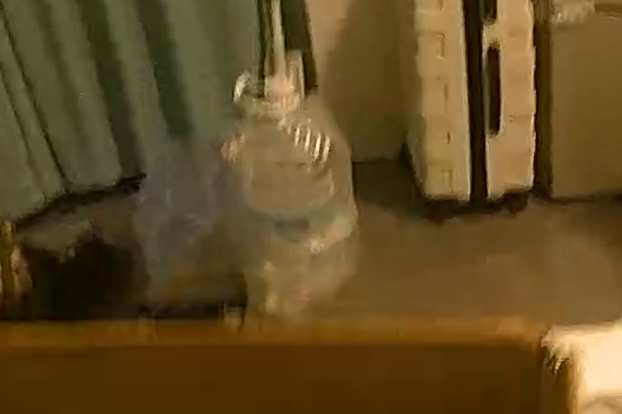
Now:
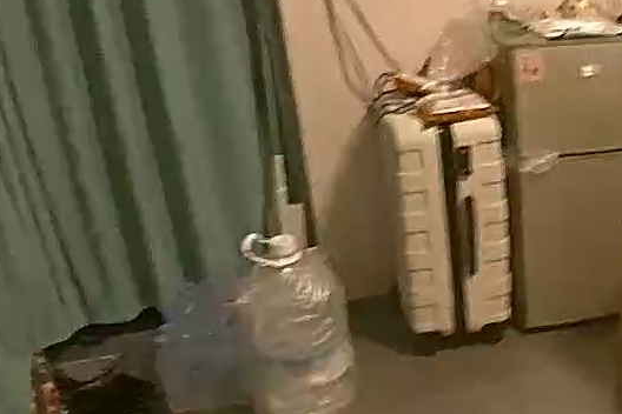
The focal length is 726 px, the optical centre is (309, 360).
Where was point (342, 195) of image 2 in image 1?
[345, 45]
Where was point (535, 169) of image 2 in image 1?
[568, 20]
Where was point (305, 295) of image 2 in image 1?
[304, 146]
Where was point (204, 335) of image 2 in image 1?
[188, 195]
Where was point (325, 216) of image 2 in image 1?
[327, 67]
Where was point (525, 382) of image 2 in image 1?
[552, 258]
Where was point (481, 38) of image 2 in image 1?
out of view
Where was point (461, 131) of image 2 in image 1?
out of view
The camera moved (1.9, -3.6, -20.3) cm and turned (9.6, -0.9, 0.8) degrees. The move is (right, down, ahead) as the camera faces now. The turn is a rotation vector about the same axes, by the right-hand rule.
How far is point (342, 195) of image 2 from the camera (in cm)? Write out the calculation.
Match in image 1: (345, 45)
Lens distortion: too large to triangulate
Depth: about 205.2 cm
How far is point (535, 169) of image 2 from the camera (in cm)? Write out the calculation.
Match in image 1: (568, 20)
Lens distortion: too large to triangulate
Depth: about 164.7 cm
